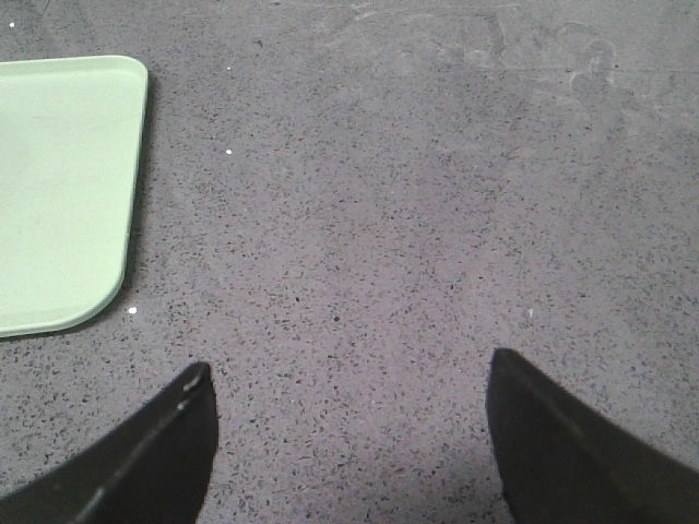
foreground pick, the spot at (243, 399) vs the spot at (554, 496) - the spot at (554, 496)
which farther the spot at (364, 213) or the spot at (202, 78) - the spot at (202, 78)
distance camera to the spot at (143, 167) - 392 mm
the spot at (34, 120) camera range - 420 mm
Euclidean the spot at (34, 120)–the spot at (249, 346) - 271 mm
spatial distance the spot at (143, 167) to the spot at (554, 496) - 370 mm
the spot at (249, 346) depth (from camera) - 301 mm
